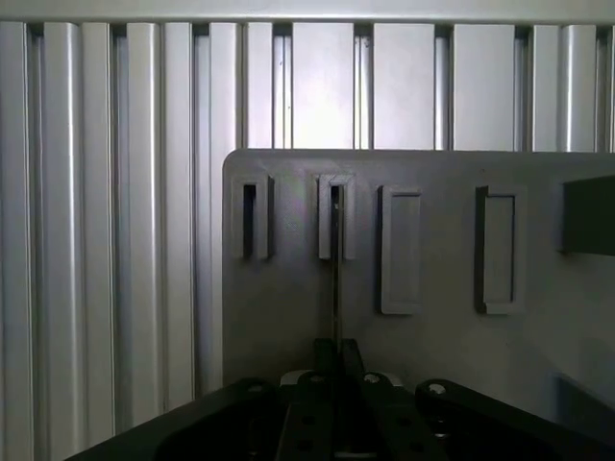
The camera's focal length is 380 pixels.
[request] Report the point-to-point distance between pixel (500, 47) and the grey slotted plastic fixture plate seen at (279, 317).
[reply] 17 cm.
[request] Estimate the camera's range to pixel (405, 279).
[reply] 17 cm.
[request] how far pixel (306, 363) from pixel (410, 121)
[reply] 13 cm.
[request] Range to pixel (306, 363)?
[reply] 18 cm.
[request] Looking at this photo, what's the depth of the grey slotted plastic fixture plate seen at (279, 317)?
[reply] 18 cm.
